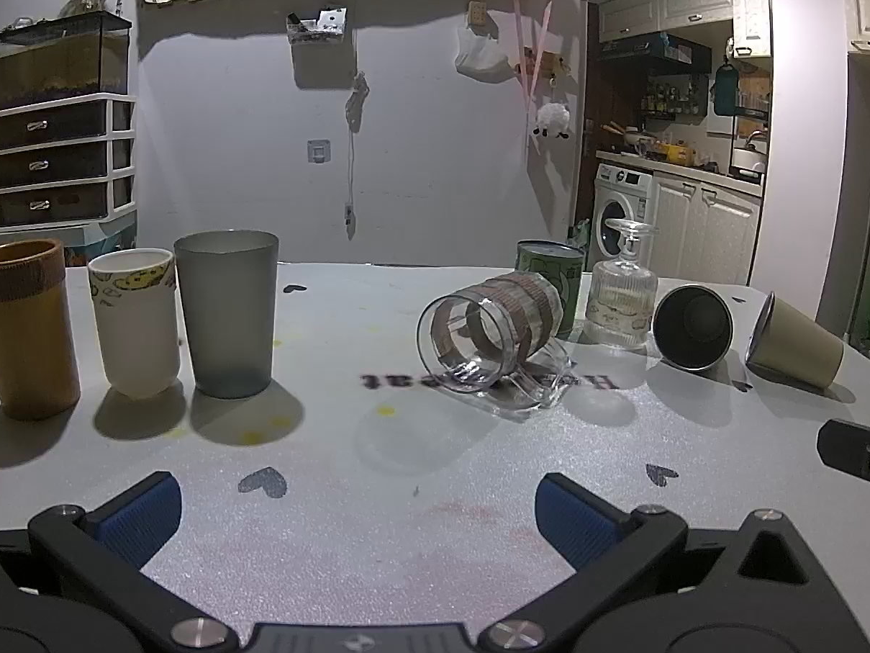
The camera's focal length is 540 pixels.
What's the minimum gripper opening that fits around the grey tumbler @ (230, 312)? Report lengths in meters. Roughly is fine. 0.06
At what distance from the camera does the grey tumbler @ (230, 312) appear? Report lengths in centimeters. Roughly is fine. 35
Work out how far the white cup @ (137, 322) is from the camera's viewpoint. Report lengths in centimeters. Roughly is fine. 34
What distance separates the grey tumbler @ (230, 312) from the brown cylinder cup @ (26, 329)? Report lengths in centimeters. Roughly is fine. 14
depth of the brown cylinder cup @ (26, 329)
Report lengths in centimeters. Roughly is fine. 31
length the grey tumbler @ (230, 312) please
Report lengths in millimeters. 123
